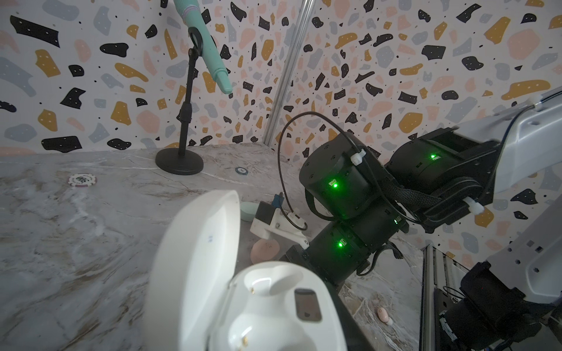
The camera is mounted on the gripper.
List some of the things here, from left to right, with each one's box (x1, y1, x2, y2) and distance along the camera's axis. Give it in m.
poker chip: [68, 173, 97, 187], 0.365 m
black stand: [155, 27, 203, 175], 0.506 m
mint green object: [174, 0, 232, 94], 0.373 m
small pink object: [377, 307, 393, 326], 0.349 m

